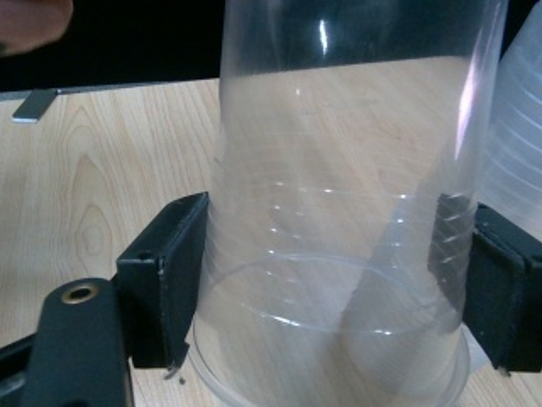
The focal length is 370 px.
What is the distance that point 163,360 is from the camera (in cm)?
7.6

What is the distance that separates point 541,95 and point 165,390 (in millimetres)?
196

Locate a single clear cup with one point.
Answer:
(342,212)

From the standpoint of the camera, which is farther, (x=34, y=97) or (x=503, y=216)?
(x=34, y=97)

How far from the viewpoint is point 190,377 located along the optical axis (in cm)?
19.1

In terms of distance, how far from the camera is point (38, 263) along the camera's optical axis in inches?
9.01

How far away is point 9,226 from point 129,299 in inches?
8.84

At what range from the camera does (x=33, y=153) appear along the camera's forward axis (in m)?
0.294

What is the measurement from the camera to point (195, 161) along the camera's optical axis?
302 mm

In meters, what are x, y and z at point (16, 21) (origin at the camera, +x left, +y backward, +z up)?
(0.081, -0.120, 0.058)

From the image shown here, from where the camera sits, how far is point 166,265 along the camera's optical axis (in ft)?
0.242

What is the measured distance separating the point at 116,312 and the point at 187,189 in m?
0.221

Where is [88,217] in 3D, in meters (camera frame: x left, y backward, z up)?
(0.124, -0.256, -0.010)

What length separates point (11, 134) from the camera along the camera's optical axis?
1.008ft

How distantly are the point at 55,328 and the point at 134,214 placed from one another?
20.9 cm

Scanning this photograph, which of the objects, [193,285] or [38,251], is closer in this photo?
[193,285]

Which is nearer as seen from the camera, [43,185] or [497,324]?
[497,324]

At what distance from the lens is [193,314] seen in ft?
0.295
